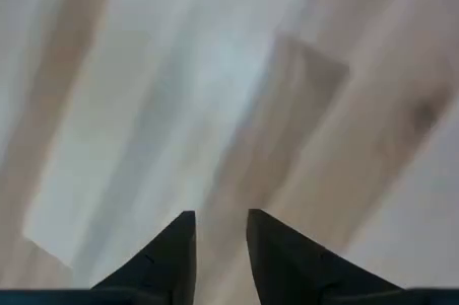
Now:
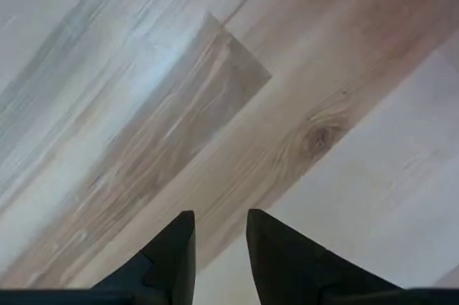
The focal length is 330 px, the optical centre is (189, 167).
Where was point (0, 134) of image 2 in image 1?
[128, 183]
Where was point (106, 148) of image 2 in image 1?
[214, 175]
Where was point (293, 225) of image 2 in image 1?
[417, 209]
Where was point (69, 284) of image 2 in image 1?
[209, 298]
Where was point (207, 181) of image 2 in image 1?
[314, 184]
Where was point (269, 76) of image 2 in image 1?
[351, 72]
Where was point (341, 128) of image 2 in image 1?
[444, 101]
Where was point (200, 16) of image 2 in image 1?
[270, 37]
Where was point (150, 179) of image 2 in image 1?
[260, 193]
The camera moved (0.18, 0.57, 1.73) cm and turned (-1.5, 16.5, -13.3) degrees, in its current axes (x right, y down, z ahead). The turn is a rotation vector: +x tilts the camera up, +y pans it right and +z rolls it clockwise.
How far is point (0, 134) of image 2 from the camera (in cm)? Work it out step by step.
Same point in image 1: (128, 183)
Lens distortion: small
With the camera's turn undone = (128, 183) rotated by (1.5, -16.5, 13.3) degrees = (21, 148)
Disparity in x = 21 - 0 = 21 px
Pixels from centre = 21 - 189 = -168 px
Depth = (focal length * move right - pixels from centre * move ahead) / disparity = (330 * 0.18 - (-168) * 1.73) / 21 = (59.4 - (-290.64)) / 21 = 350.04 / 21 = 16.7 cm
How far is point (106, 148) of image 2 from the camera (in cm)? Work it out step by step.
Same point in image 1: (214, 175)
Lens distortion: small
With the camera's turn undone = (214, 175) rotated by (1.5, -16.5, 13.3) degrees = (117, 161)
Disparity in y = 161 - 148 = 13 px
Pixels from centre = 161 - 167 = -6 px
Depth = (focal length * move down - pixels from centre * move ahead) / disparity = (330 * 0.57 - (-6) * 1.73) / 13 = (188.1 - (-10.38)) / 13 = 198.48 / 13 = 15.3 cm
